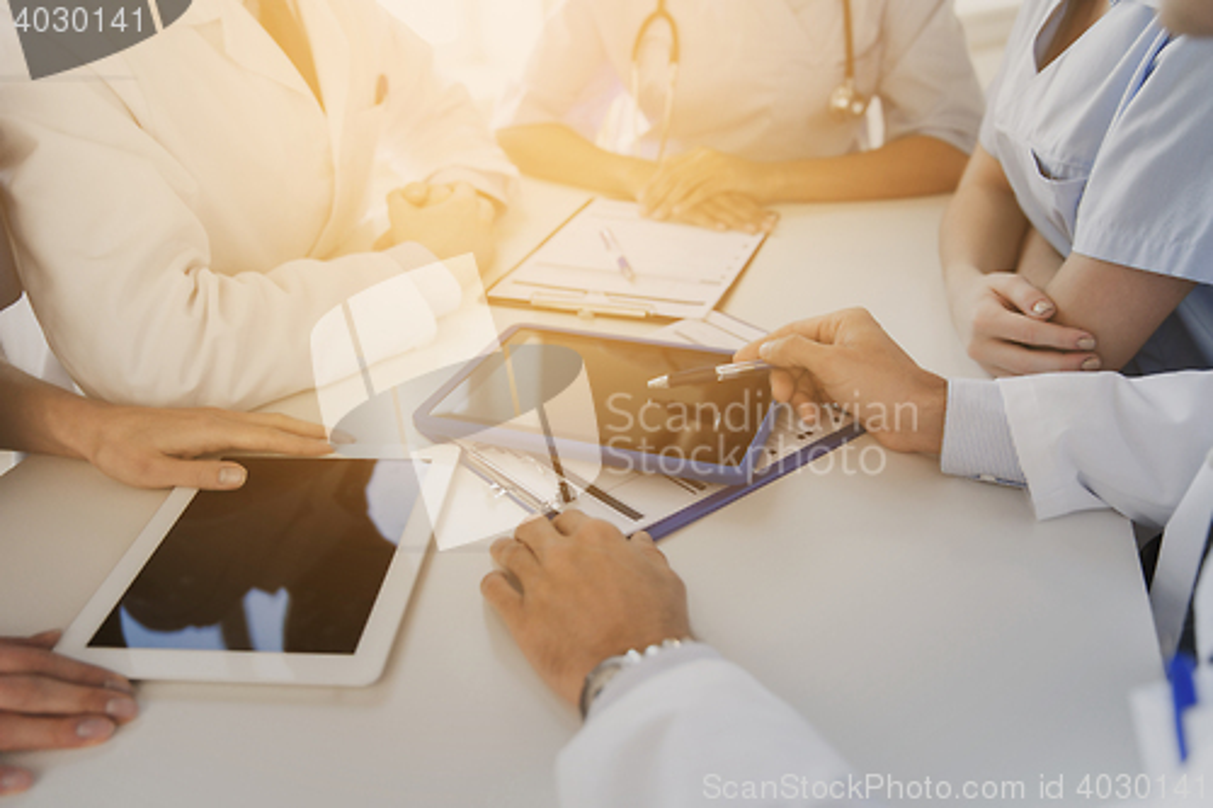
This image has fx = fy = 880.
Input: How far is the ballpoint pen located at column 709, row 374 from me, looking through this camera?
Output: About 53.5 cm from the camera.
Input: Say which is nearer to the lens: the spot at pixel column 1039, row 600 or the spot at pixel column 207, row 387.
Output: The spot at pixel column 1039, row 600 is nearer the lens.
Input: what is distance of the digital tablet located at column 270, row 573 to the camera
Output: It's 44.1 cm away.
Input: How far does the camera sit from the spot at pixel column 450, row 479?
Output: The depth is 50.3 cm.
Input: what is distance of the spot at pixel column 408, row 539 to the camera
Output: Depth: 46.4 cm.
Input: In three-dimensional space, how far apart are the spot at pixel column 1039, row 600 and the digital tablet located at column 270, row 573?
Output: I get 37.8 cm.
